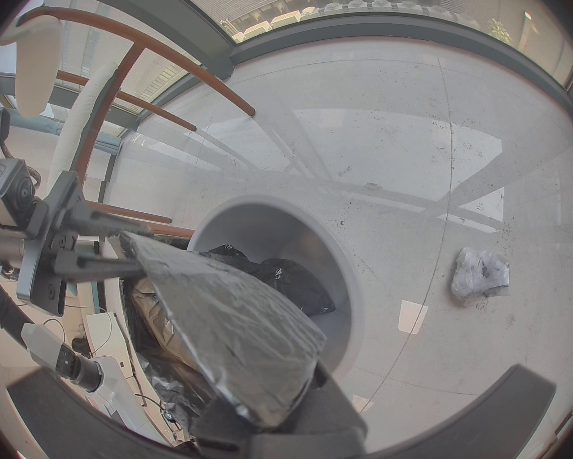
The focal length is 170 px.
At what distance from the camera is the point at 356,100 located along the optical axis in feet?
1.184

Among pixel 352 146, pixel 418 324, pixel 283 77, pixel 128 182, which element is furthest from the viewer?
pixel 128 182

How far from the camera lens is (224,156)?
0.545 meters

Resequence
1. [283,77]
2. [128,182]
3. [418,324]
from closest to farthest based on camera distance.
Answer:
1. [418,324]
2. [283,77]
3. [128,182]

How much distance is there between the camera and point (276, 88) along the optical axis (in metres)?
0.473

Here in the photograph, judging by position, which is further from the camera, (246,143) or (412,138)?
(246,143)

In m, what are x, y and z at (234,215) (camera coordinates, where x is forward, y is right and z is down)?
(0.196, -0.061, -0.017)

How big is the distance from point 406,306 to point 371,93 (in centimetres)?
50.4

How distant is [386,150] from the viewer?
32.8 cm

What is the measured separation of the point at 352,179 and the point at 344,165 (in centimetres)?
3.9

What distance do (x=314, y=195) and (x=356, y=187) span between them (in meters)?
0.098

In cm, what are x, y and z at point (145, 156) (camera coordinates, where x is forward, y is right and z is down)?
(95.6, -100.3, -53.0)

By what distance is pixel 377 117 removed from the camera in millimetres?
338

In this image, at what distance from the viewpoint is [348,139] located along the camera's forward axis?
1.205ft

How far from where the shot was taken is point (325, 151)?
39.1 centimetres

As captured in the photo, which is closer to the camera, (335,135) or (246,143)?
(335,135)

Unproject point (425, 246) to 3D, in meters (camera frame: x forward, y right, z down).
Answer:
(0.284, 0.275, 0.031)

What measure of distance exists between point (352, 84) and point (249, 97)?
35.8cm

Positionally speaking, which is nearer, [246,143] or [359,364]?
[359,364]

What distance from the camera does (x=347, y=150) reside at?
368mm

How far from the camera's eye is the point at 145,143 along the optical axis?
101.4cm

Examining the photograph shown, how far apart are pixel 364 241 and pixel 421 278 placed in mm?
141

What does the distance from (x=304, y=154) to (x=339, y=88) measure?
224 millimetres
